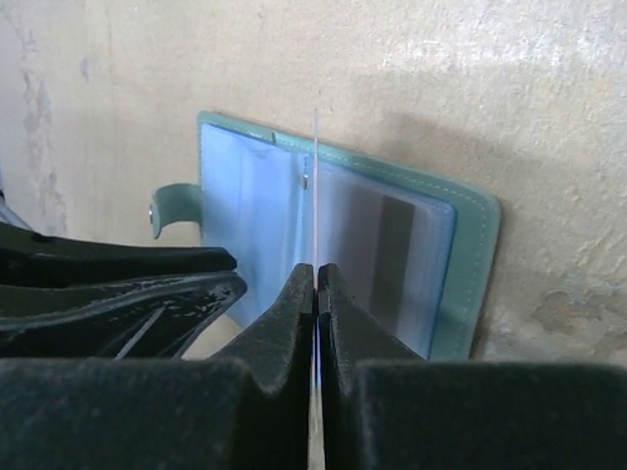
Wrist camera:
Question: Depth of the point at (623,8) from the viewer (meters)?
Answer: Close to 0.107 meters.

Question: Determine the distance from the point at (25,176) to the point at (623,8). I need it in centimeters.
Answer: I get 57.6 centimeters.

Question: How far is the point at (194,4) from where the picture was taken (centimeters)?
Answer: Looks like 23.1 centimeters.

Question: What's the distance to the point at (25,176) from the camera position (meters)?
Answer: Close to 0.536 meters.

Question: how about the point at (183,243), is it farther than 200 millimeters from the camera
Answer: Yes.

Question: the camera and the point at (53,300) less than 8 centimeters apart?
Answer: No.

